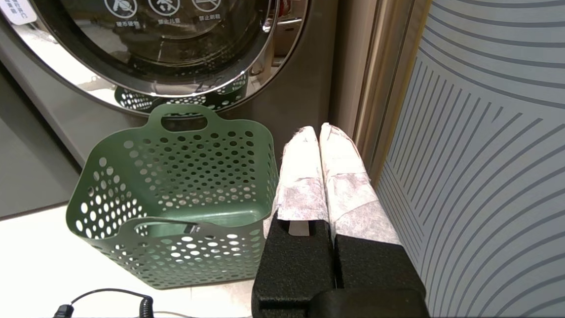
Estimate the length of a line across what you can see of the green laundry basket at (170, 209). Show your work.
Physical size ≈ 40.1 cm
Edge pixels: (148, 284), (201, 106)
Size in pixels = √((201 − 148)² + (284 − 106)²) = 186 px
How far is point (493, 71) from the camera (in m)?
0.24
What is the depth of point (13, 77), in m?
0.66
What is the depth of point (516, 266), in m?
0.25
